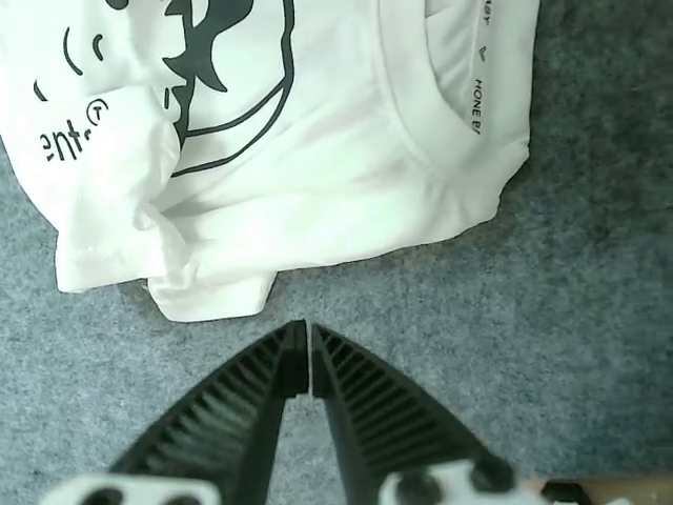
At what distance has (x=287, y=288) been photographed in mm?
226

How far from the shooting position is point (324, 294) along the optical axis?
222 mm

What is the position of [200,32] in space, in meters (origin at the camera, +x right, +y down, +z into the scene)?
(-0.060, -0.099, 0.213)

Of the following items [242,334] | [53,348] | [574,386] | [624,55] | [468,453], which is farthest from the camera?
[53,348]

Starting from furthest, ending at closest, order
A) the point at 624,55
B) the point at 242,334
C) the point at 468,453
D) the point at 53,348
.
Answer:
1. the point at 53,348
2. the point at 242,334
3. the point at 624,55
4. the point at 468,453

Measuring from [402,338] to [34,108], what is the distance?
0.667 ft

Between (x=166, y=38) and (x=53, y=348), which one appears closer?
(x=166, y=38)

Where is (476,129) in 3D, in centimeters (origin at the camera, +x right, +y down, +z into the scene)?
(5.7, -4.9, 18.9)

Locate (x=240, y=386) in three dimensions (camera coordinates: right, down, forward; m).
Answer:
(-0.020, 0.029, 0.103)

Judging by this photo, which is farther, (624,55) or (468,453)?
(624,55)

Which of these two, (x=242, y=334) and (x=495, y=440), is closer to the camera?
(x=495, y=440)

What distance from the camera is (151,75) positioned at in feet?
0.721

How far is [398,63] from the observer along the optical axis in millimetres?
186

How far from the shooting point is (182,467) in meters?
0.080

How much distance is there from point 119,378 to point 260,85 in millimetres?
170

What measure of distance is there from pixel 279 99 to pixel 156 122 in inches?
2.05

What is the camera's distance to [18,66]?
0.736 ft

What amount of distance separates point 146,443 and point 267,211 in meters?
0.133

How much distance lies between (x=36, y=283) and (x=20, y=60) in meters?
0.114

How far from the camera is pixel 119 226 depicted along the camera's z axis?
0.643 ft

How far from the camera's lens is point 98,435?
26.6cm

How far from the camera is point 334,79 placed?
19.4 centimetres

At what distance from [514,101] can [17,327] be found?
0.280 m
